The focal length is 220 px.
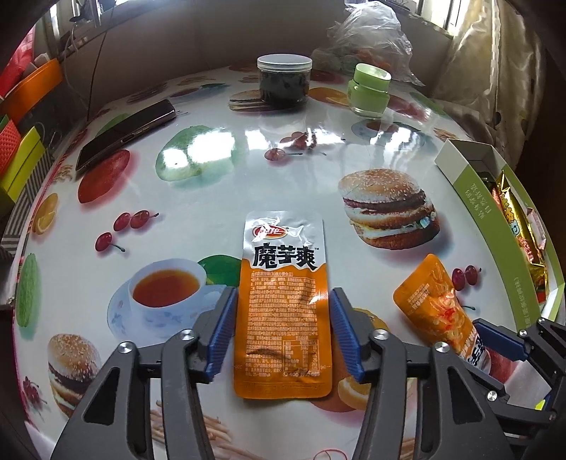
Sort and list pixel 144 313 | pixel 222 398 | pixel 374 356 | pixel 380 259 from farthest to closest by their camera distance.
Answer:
pixel 380 259 > pixel 144 313 > pixel 222 398 > pixel 374 356

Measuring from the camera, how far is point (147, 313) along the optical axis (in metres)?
0.117

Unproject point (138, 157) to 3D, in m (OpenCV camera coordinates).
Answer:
(-0.158, -0.089, 0.192)

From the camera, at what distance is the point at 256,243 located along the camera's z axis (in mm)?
141

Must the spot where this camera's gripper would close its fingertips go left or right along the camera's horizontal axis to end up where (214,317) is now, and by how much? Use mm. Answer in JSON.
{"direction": "left", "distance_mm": 30}

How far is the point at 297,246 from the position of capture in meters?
0.141

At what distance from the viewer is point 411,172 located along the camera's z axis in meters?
0.186

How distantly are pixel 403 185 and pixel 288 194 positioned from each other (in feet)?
0.361

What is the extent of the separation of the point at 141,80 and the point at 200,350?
1.769 ft

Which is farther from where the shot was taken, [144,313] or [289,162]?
[289,162]

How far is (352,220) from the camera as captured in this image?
15.5 centimetres

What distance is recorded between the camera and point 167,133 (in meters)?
0.211

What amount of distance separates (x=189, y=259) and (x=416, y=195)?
0.197m

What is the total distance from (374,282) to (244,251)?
3.43 inches

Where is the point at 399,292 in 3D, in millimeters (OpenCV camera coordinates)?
(72, 33, 117)

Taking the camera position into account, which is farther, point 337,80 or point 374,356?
point 337,80

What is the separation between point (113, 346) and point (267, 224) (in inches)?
5.68

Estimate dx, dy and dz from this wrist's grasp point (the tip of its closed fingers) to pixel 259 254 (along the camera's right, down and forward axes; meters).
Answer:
(-0.014, -0.024, 0.007)

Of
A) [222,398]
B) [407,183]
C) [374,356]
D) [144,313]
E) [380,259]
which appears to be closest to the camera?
[374,356]

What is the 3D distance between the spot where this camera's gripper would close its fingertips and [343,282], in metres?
0.040

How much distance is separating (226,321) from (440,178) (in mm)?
244

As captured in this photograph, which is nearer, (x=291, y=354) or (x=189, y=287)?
(x=291, y=354)

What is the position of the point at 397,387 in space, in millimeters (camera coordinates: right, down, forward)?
(35, 46, 47)

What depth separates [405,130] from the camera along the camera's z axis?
23.0 cm

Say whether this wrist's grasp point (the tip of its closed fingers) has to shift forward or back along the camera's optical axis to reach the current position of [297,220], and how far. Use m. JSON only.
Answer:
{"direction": "forward", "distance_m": 0.022}

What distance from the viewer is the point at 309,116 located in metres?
0.228

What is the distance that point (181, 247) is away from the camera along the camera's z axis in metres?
0.141
